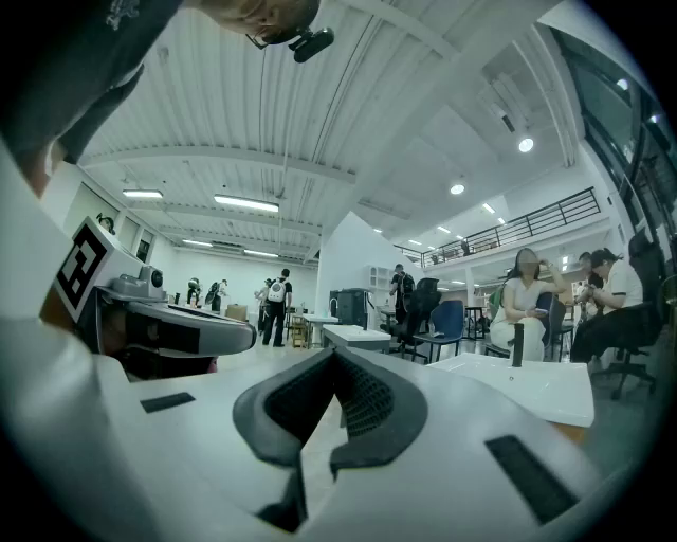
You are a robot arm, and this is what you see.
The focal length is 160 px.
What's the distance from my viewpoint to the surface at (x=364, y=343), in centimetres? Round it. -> Maybe 115 centimetres.
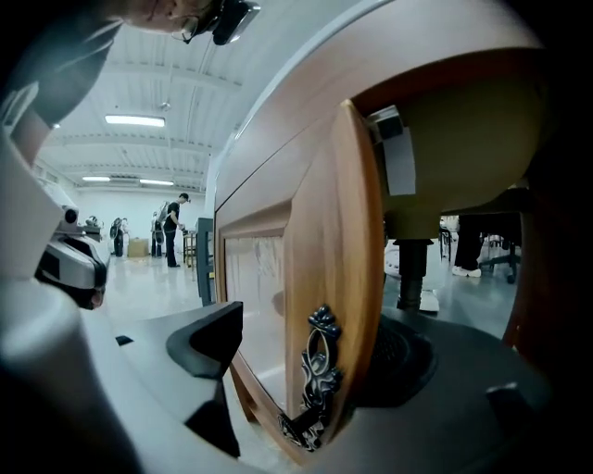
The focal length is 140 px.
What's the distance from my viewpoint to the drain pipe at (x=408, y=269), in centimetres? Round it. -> Maybe 16 centimetres.
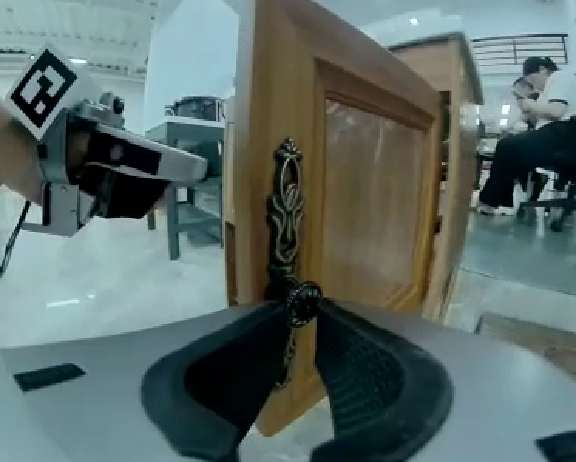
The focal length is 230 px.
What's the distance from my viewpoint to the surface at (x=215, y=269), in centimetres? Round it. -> Maybe 119 centimetres.
